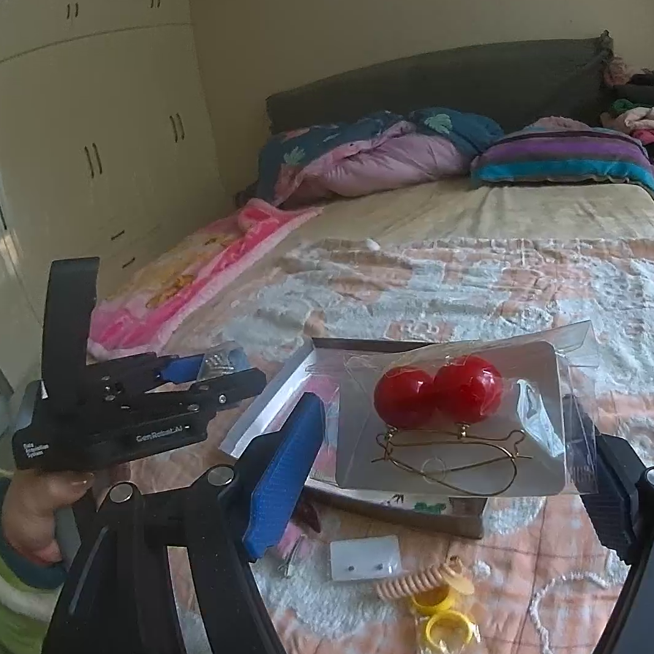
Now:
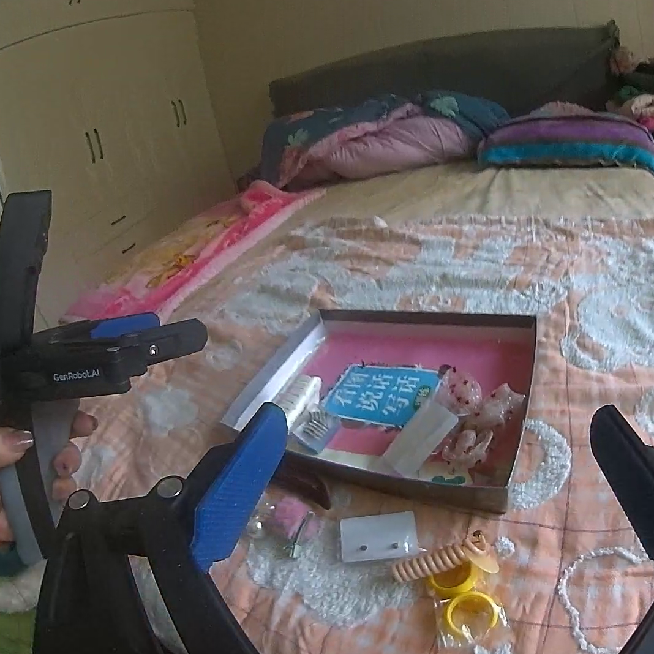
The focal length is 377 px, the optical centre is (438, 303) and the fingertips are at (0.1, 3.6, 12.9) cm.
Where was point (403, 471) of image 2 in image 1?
[388, 498]
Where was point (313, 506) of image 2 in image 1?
[305, 529]
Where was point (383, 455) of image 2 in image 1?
[370, 483]
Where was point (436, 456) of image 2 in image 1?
[419, 485]
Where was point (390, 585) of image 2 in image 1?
[375, 603]
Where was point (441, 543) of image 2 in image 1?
[422, 565]
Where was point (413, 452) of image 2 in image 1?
[397, 481]
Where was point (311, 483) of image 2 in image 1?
[303, 508]
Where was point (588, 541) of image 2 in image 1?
[560, 565]
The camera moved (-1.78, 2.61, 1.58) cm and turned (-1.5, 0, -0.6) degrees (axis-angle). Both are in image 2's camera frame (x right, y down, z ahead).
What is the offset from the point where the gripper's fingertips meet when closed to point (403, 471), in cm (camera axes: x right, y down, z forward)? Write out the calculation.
Same point in image 1: (388, 498)
Lens distortion: too large to triangulate
Depth ~ 29.8 cm
Right of the camera ~ -2.9 cm
Down from the camera ~ 14.3 cm
From the fingertips = (right, down, depth) - fingertips = (-2.9, 14.3, 29.8) - (0.1, 3.6, 12.9) = (-3.0, 10.7, 16.9) cm
Between the fingers? no
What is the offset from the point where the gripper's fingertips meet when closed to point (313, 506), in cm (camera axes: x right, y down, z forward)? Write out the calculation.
Same point in image 1: (305, 529)
Lens distortion: too large to triangulate
Depth ~ 29.3 cm
Right of the camera ~ -11.4 cm
Down from the camera ~ 18.5 cm
From the fingertips = (right, down, depth) - fingertips = (-11.4, 18.5, 29.3) - (0.1, 3.6, 12.9) = (-11.5, 14.9, 16.4) cm
Between the fingers? no
